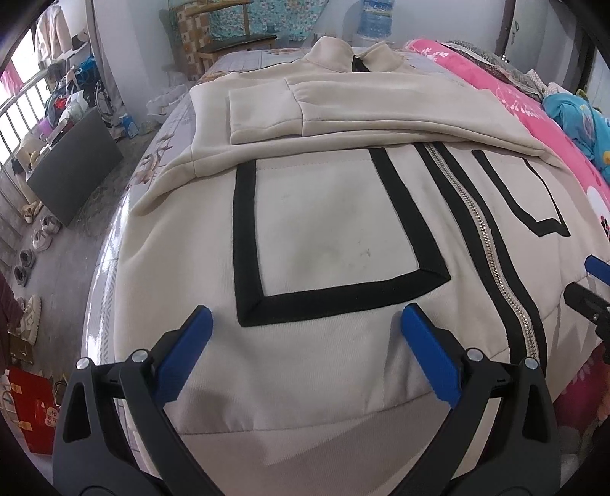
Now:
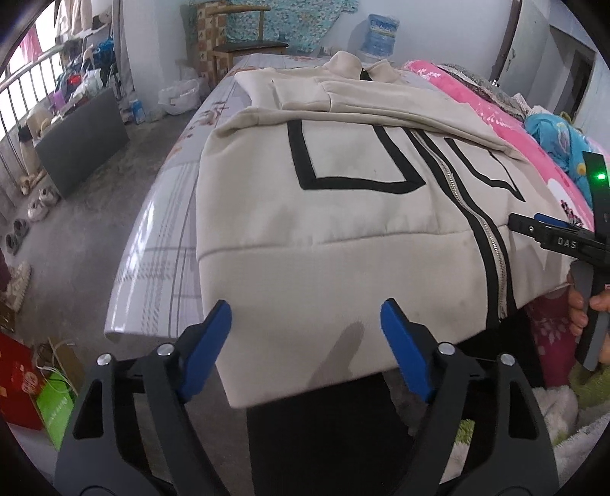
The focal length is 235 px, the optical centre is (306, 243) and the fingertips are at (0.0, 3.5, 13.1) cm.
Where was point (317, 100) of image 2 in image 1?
[282, 120]
